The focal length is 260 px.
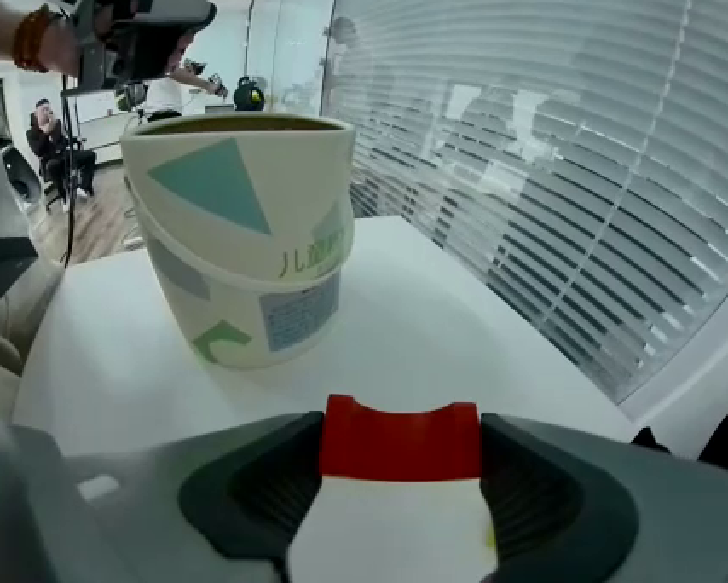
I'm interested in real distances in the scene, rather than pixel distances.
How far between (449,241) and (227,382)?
0.42 meters

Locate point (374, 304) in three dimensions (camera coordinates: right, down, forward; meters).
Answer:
(0.012, 0.015, 0.303)

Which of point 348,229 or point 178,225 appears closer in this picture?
point 178,225

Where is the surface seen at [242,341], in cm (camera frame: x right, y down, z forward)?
(-9.6, 3.9, 19.7)

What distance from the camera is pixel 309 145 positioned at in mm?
137

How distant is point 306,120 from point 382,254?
0.717 ft

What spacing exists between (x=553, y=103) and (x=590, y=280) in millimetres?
253

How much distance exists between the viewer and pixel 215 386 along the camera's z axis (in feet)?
0.66

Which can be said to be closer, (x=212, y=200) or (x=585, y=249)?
(x=212, y=200)

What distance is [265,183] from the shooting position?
0.13m

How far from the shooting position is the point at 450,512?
0.14 meters

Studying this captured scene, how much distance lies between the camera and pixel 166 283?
0.560ft

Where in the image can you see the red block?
(401, 440)

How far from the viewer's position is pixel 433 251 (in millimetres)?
429

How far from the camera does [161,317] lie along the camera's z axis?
0.25 metres

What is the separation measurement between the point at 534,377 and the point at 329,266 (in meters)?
0.24

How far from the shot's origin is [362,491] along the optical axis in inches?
6.01
